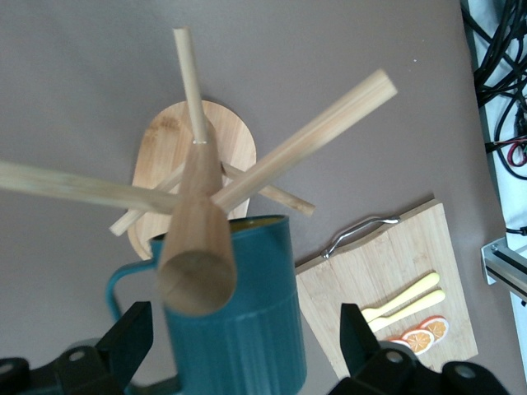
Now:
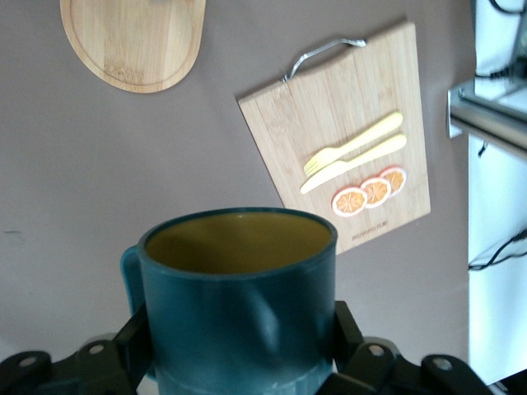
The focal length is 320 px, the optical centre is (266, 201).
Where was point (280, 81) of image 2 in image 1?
[321, 256]
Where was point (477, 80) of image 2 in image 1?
[508, 234]
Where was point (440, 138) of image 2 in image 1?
[479, 286]
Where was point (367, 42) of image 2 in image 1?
[400, 220]
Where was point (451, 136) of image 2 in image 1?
[490, 283]
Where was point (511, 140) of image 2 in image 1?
out of view
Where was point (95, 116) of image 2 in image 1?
[156, 296]
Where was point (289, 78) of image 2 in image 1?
[330, 255]
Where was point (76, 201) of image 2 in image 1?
hidden
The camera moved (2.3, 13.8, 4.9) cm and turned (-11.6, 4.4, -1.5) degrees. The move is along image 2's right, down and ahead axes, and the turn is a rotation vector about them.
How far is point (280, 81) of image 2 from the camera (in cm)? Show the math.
Match in image 1: (321, 256)
Lens distortion: small
Without the rotation = (321, 256) rotated by (11.6, -4.4, 1.5) degrees = (295, 191)
Disparity in y = 191 − 81 = 110 px
Pixels from centre = 191 − 201 = -10 px
Depth = (focal length × move down − pixels from centre × move ahead) ÷ disparity = (320 × 13.8 − (-10) × 4.9) ÷ 110 = (4416 − (-49)) ÷ 110 = 4465 ÷ 110 = 40.6 cm
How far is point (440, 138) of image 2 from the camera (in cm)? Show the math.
Match in image 1: (479, 286)
Lens distortion: small
Without the rotation = (479, 286) rotated by (11.6, -4.4, 1.5) degrees = (438, 222)
Disparity in y = 222 − 138 = 84 px
Pixels from centre = 222 − 201 = 21 px
Depth = (focal length × move down − pixels from centre × move ahead) ÷ disparity = (320 × 13.8 − 21 × 4.9) ÷ 84 = (4416 − 102.9) ÷ 84 = 4313.1 ÷ 84 = 51.3 cm
